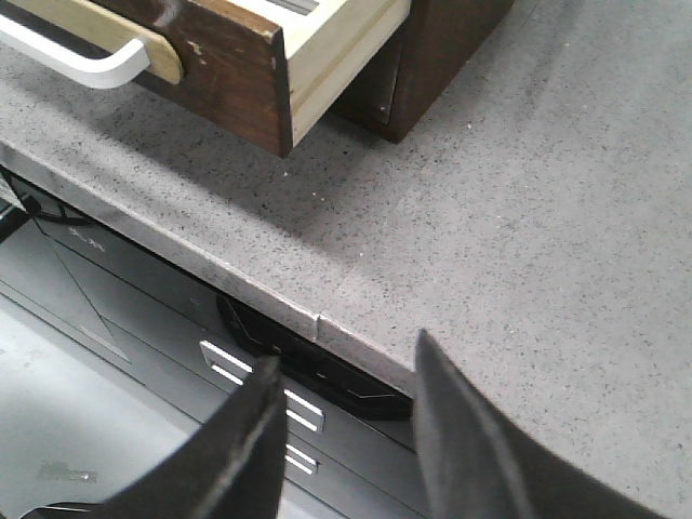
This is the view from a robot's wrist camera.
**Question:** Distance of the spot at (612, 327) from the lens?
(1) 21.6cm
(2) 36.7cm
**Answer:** 2

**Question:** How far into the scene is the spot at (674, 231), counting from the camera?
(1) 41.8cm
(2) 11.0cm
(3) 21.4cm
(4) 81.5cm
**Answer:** 1

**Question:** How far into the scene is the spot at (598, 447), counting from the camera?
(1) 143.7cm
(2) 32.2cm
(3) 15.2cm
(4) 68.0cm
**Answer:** 2

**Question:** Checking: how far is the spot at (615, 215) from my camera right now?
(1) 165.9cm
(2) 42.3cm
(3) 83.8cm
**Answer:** 2

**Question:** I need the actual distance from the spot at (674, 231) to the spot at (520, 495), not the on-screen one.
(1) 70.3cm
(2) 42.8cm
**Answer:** 2

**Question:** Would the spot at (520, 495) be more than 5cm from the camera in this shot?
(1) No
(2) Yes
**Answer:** 2

